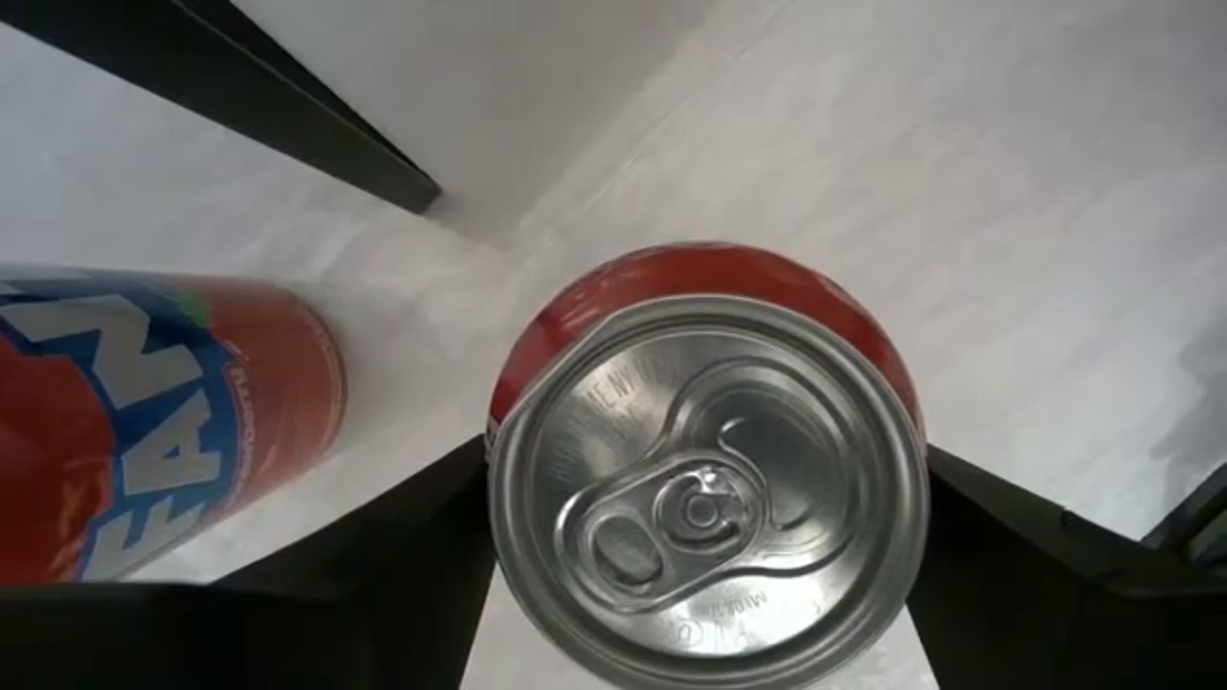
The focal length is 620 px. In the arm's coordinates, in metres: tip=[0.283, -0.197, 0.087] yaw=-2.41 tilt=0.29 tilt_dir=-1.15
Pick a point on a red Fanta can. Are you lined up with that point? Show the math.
Red Fanta can: pixel (154, 422)
Where the gripper would land: (676, 459)
Offset right in the picture ≈ -0.093 m
Offset up in the picture ≈ 0.007 m
Picture right, in the arm's axes = (cos(yaw), sin(yaw)) = (cos(-2.41), sin(-2.41)) = (-0.744, -0.668)
Picture up, in the arm's axes = (-sin(yaw), cos(yaw)) = (0.668, -0.744)
Move = offset right * picture right + offset up * picture up = -0.093 * (-0.744, -0.668) + 0.007 * (0.668, -0.744) = (0.074, 0.057) m
Goal = tip + move = (0.283, -0.197) + (0.074, 0.057) = (0.357, -0.140) m
Distance to move = sqrt(0.074^2 + 0.057^2) = 0.093 m
Lined up (within 0.02 m)? 0.093 >= 0.02, so no
